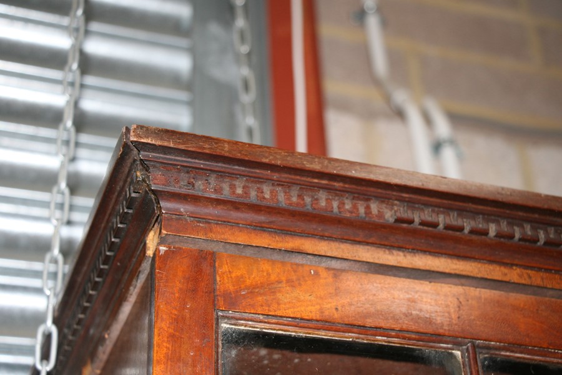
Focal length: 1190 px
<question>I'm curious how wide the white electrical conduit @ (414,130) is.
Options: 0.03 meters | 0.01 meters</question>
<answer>0.03 meters</answer>
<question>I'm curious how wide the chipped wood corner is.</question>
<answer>0.01 meters</answer>
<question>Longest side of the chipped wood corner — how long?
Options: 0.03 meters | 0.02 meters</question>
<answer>0.03 meters</answer>
